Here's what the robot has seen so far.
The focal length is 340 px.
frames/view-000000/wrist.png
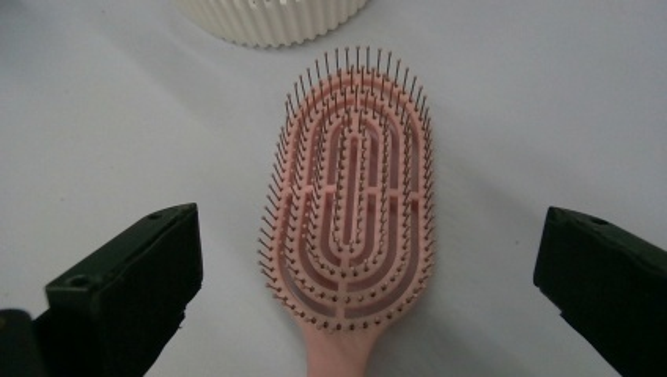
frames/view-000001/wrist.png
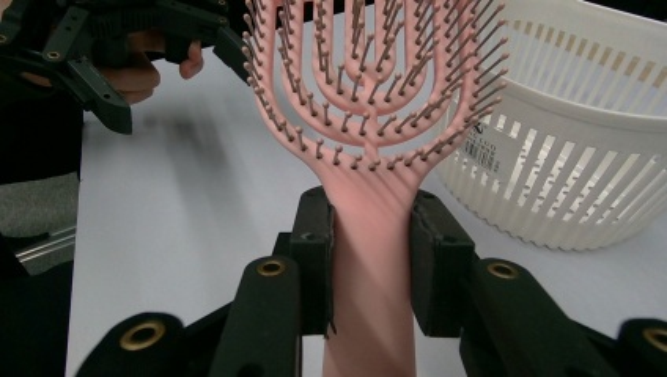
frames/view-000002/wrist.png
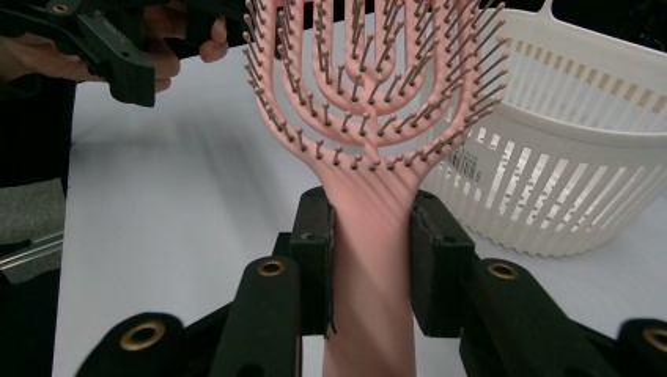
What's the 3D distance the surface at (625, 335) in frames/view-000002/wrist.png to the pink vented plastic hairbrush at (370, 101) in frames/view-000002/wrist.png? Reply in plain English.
It comes to 6.4 cm.
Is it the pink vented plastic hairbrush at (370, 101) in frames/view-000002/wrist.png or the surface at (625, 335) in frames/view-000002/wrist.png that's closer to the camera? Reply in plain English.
The surface at (625, 335) in frames/view-000002/wrist.png is the nearer one.
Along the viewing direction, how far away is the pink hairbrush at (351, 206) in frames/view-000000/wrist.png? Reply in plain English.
The depth is 15.0 cm.
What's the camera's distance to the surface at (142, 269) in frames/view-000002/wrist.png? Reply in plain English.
Around 23.0 cm.
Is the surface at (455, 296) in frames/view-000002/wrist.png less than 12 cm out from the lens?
Yes
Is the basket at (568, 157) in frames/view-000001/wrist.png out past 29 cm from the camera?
No
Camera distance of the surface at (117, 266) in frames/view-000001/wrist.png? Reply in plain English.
About 23.0 cm.
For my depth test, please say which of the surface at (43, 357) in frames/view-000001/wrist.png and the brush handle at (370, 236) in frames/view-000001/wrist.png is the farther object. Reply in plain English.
The surface at (43, 357) in frames/view-000001/wrist.png is deeper.
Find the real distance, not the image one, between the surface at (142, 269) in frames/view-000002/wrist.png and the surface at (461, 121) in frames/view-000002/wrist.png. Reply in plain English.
I'd say 22.9 cm.
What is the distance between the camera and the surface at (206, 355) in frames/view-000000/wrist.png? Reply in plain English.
The camera is 14.1 cm from the surface at (206, 355) in frames/view-000000/wrist.png.
